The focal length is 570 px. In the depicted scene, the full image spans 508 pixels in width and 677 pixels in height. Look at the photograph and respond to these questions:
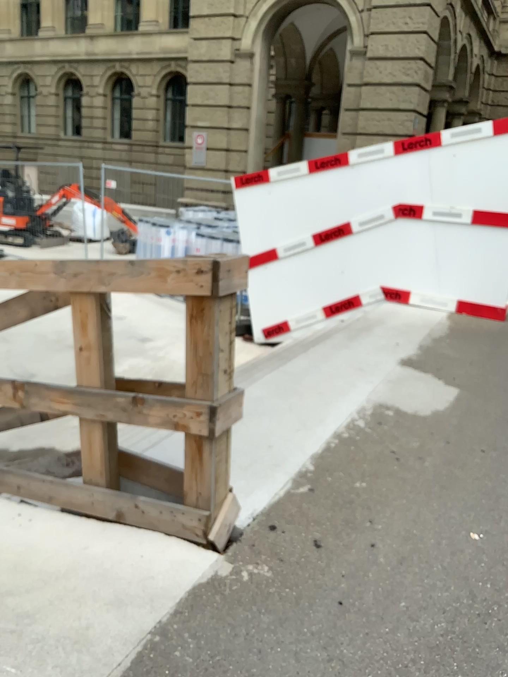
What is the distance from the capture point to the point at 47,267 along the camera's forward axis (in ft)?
7.33

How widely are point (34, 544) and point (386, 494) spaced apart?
1.52 metres

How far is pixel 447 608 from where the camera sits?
1.99 meters

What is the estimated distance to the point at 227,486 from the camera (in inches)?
88.5

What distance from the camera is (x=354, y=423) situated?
11.0ft

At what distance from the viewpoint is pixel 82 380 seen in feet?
7.64

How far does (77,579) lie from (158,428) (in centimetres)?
60

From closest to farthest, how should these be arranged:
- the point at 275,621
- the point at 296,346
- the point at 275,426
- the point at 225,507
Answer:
1. the point at 275,621
2. the point at 225,507
3. the point at 275,426
4. the point at 296,346

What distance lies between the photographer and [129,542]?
2207mm

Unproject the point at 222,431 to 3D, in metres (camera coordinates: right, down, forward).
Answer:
(-0.12, 0.35, 2.10)

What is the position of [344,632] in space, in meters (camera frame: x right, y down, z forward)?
(0.29, 0.95, 1.84)

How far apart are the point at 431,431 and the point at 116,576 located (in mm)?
2025

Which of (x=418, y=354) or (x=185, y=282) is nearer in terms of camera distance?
(x=185, y=282)

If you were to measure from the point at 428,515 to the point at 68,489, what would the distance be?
1.57m

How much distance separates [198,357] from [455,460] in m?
1.68

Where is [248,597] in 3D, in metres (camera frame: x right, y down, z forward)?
(-0.02, 0.89, 1.94)

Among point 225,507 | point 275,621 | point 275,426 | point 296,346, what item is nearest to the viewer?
point 275,621

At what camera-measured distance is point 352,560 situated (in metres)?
2.17

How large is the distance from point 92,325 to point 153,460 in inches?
25.4

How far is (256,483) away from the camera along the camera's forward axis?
2.62 metres

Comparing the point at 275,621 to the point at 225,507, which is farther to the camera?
the point at 225,507

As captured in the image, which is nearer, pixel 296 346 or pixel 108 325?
pixel 108 325

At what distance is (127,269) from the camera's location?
6.66ft
